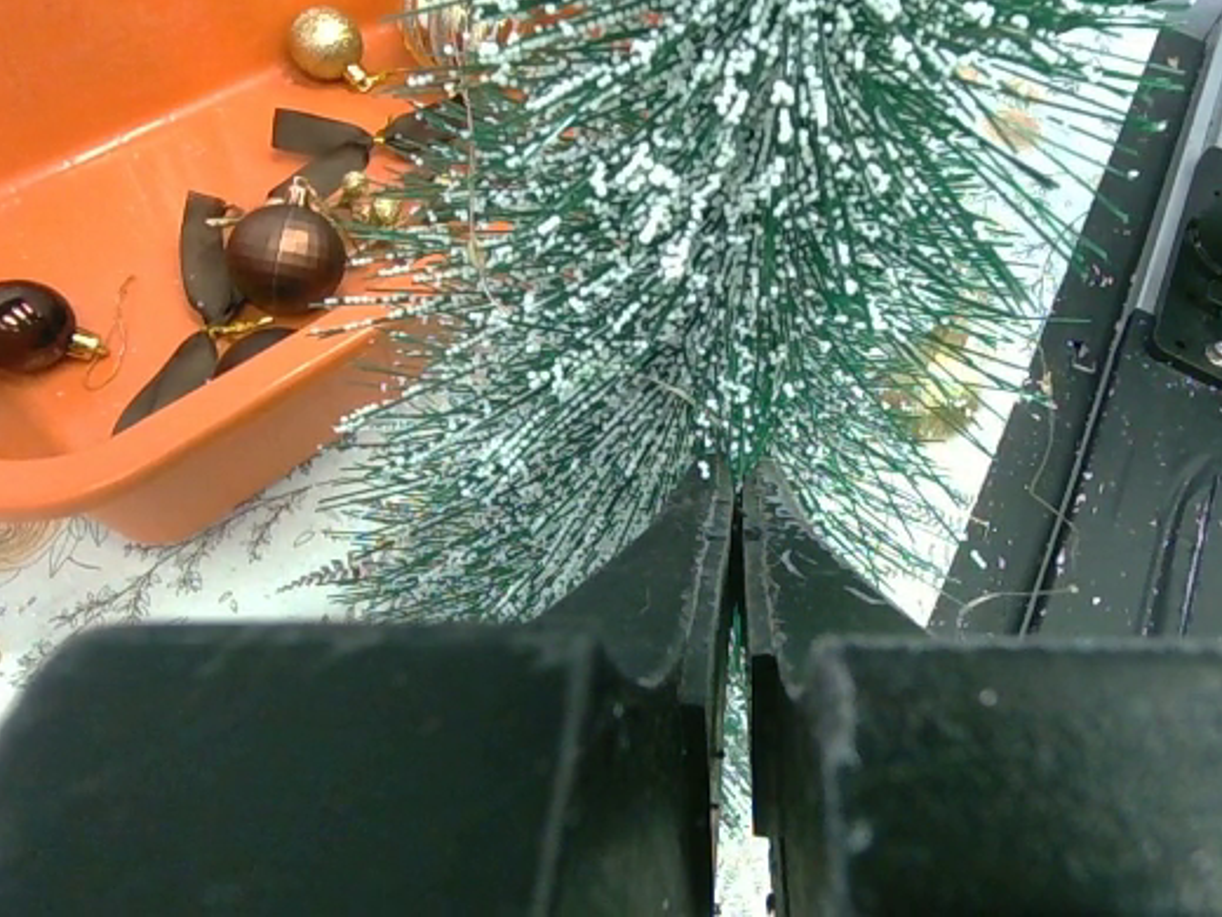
Calling sorted(objects, key=lambda o: o.y) on pixel coordinates with y pointing down, which is first, the gold glitter bauble located at (323, 36) or the dark red bauble located at (285, 252)? Answer: The gold glitter bauble
Dragging the dark red bauble located at (285, 252) to the right in the image: away from the centre or toward the centre? Answer: Toward the centre
Should a rope on the gold glitter bauble located at (323, 36) be pulled rightwards to centre it in the frame? Answer: Yes
